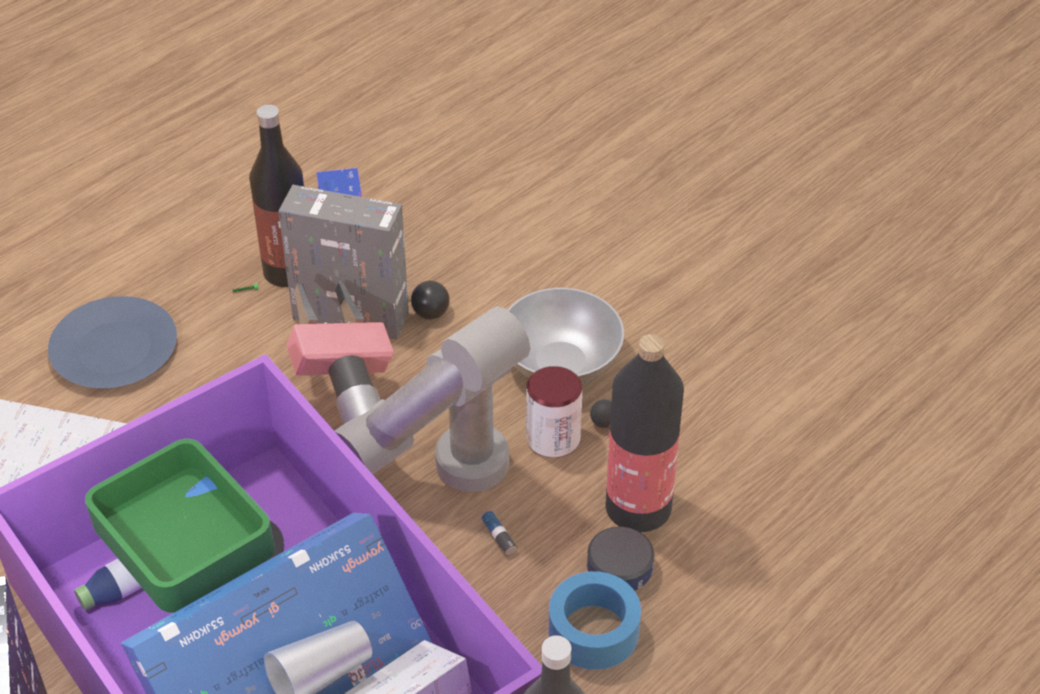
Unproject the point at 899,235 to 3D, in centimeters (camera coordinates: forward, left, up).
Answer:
(267.4, -58.1, 17.1)

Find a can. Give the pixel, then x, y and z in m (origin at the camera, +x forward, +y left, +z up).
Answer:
(553,411), at (2.294, -0.044, -0.085)

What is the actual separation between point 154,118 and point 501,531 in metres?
1.037

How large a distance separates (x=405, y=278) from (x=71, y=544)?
599 mm

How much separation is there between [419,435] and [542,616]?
1.121 feet

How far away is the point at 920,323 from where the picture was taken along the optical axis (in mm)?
2544

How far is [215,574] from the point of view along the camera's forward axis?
203.7 centimetres

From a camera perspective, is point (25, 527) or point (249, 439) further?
point (249, 439)

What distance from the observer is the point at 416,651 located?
2.063 m

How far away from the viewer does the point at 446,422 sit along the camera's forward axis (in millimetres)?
2410

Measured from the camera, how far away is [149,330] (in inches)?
99.32

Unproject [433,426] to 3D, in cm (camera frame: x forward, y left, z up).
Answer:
(240.5, 11.9, -10.9)

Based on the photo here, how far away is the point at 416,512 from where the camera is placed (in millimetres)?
2302

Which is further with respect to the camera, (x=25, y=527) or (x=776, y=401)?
(x=776, y=401)

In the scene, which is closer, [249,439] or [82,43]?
[249,439]

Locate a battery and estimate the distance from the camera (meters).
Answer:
(499,533), 2.256 meters

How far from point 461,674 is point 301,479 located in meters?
0.427

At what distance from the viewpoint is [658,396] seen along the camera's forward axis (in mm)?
2105

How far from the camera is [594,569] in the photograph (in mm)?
2201
